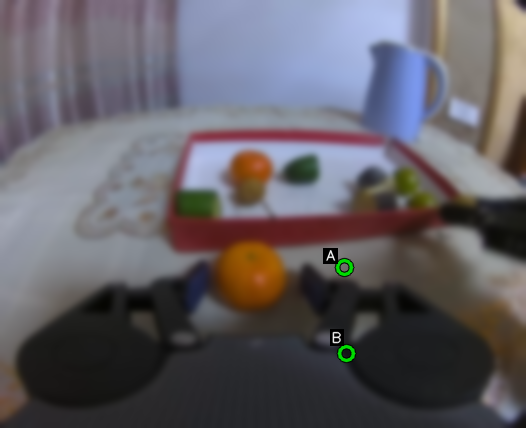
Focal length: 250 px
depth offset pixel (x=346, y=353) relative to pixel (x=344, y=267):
-4.7 inches
